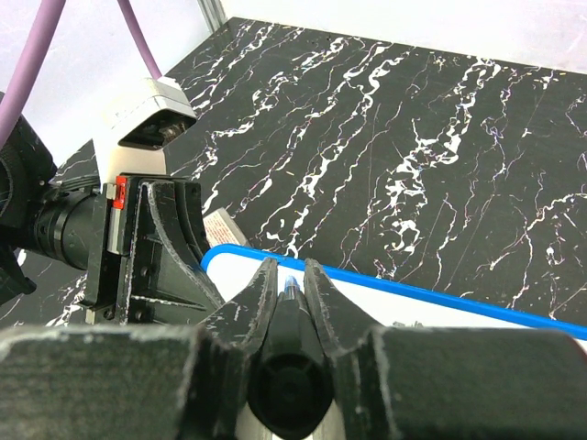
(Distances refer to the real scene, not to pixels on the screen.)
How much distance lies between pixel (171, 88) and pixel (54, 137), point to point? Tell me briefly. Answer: Going straight from pixel (171, 88) to pixel (54, 137) covers 46.9 centimeters.
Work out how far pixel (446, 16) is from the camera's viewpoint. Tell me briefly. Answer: Pixel (446, 16) sits 51.2 centimeters from the camera.
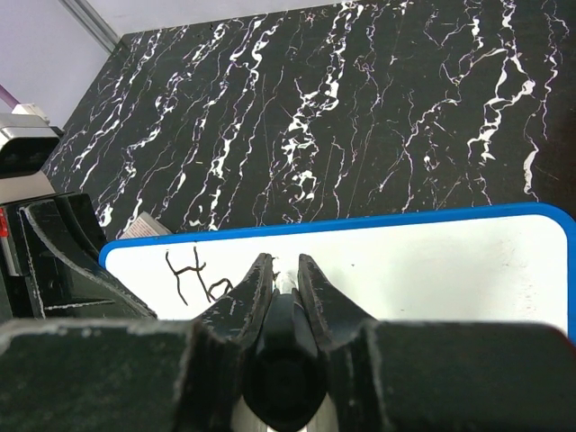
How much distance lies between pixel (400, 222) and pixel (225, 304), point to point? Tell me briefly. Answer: Going straight from pixel (400, 222) to pixel (225, 304) covers 12.4 centimeters.
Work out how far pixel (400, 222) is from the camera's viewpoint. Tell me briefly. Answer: Pixel (400, 222) sits 18.9 centimeters from the camera.
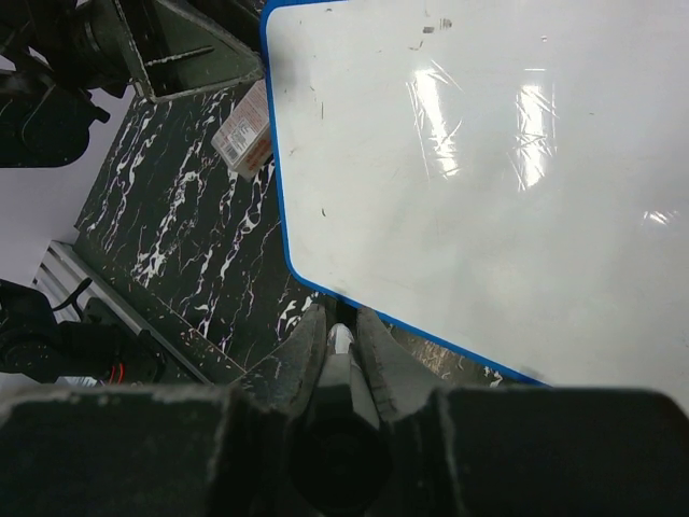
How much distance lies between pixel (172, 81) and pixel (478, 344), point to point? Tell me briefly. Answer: Going straight from pixel (172, 81) to pixel (478, 344) covers 26.4 centimeters.
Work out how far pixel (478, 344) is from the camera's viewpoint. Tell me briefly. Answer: Pixel (478, 344) sits 26.5 centimeters from the camera.
